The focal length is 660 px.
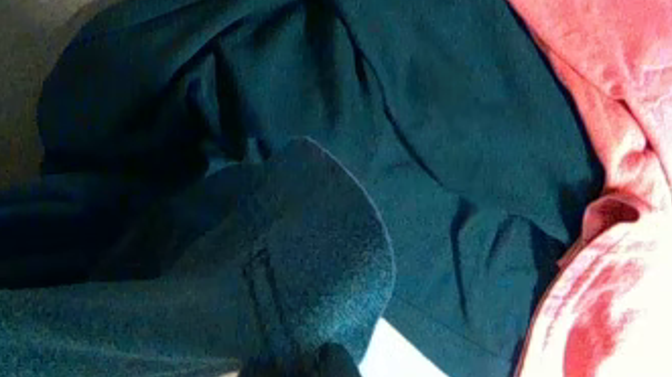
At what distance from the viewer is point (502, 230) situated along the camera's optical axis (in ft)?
1.218

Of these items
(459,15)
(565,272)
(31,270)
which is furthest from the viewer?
(565,272)

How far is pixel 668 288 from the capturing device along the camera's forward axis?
1.235 ft

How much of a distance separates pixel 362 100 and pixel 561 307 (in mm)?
173

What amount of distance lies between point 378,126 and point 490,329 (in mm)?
141

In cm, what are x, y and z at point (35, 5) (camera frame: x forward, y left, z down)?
(28.6, 13.7, -8.4)

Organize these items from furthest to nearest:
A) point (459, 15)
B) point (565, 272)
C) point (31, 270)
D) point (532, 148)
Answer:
1. point (565, 272)
2. point (532, 148)
3. point (459, 15)
4. point (31, 270)

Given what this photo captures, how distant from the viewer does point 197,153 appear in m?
0.292

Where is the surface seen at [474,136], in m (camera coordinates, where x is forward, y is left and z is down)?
(0.333, -0.068, -0.026)

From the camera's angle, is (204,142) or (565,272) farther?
(565,272)

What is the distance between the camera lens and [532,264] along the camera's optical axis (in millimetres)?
382

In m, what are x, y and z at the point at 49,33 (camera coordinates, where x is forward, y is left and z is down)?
(0.290, 0.132, -0.071)

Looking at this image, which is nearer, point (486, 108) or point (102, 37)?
point (102, 37)

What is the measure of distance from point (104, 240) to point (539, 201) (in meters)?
0.217

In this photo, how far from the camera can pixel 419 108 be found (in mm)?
325

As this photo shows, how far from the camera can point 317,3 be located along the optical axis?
0.299m

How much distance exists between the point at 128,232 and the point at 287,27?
116 mm

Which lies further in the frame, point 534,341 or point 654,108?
point 534,341

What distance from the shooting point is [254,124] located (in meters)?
0.286

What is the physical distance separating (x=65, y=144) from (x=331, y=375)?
24.3 cm

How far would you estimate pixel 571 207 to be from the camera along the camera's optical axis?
0.352 m

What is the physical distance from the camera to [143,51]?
28.3 cm

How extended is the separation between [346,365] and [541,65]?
0.271 metres
